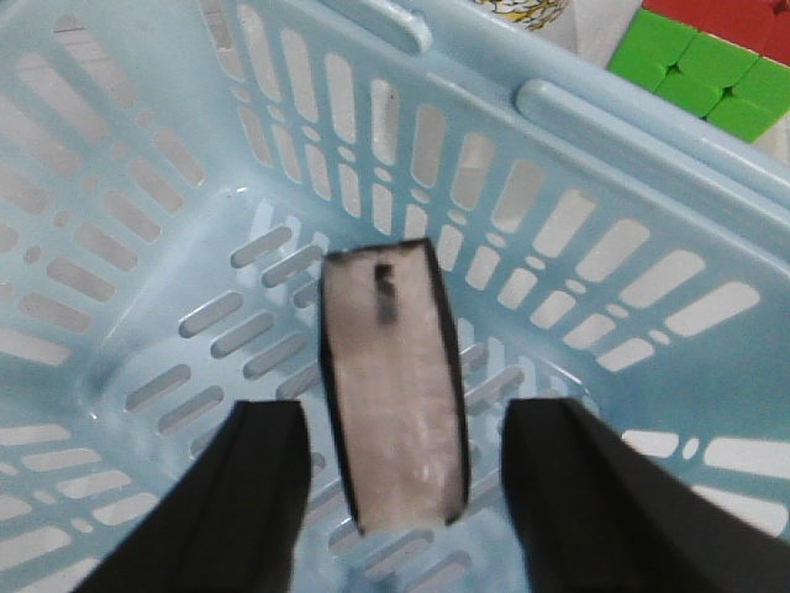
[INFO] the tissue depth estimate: 0.12 m
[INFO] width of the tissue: 0.03 m
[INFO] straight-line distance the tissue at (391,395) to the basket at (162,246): 0.25 m
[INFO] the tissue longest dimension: 0.06 m
